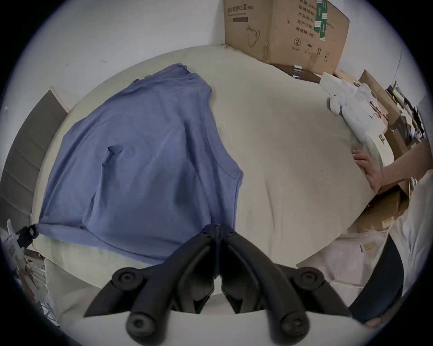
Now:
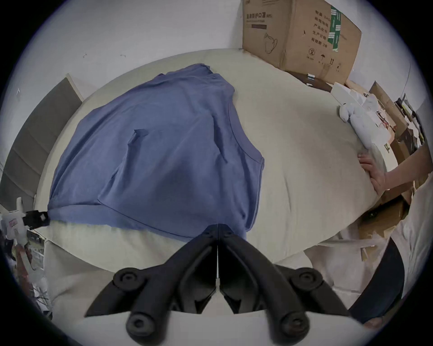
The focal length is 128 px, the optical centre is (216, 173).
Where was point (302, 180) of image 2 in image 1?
[288, 190]
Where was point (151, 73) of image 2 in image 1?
[129, 79]
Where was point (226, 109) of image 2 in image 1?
[201, 114]
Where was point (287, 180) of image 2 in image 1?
[270, 192]
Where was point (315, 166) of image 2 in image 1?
[304, 171]
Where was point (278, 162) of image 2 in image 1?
[259, 172]
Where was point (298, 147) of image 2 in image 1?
[284, 151]
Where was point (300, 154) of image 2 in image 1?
[285, 159]
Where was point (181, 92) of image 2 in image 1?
[156, 99]
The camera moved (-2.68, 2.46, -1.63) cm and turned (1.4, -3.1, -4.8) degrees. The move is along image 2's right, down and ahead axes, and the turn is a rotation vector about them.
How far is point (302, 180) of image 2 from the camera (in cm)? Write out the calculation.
In image 1: (288, 190)
Lens distortion: too large to triangulate
Depth ≈ 16.6 cm
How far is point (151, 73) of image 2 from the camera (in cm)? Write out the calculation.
In image 1: (129, 79)
Lens distortion: too large to triangulate
Depth ≈ 43.9 cm
